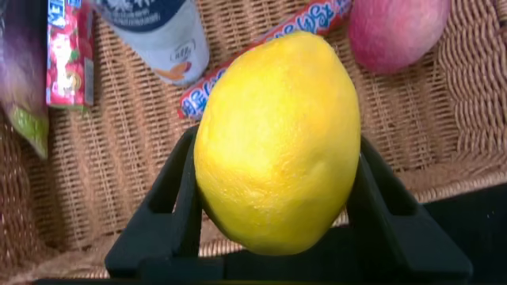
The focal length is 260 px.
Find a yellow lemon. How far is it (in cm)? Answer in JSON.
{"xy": [276, 142], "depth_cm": 7.8}
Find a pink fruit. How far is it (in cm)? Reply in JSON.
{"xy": [396, 32], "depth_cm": 17.7}
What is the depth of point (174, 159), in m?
0.108
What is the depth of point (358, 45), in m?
0.200
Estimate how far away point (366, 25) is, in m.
0.187
